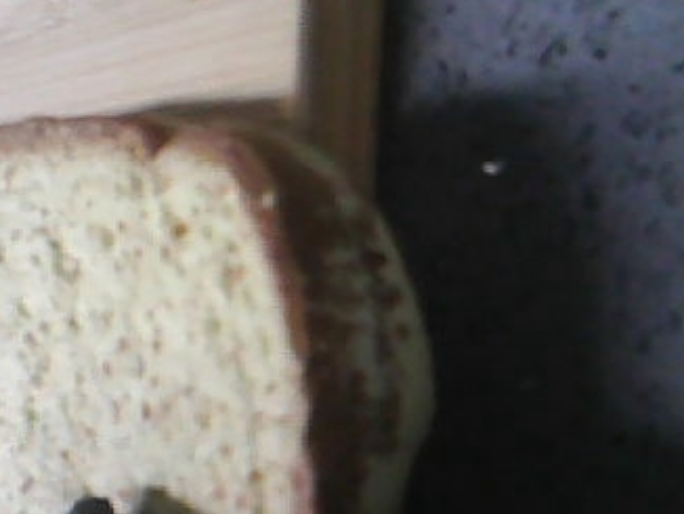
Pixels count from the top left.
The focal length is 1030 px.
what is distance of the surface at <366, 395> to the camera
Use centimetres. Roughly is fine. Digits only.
9
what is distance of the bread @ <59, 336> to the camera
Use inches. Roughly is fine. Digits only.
5
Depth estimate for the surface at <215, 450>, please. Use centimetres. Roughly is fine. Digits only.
10
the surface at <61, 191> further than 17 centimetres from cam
No
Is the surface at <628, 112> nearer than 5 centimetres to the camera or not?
No
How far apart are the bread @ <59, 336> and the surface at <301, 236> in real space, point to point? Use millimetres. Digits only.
49
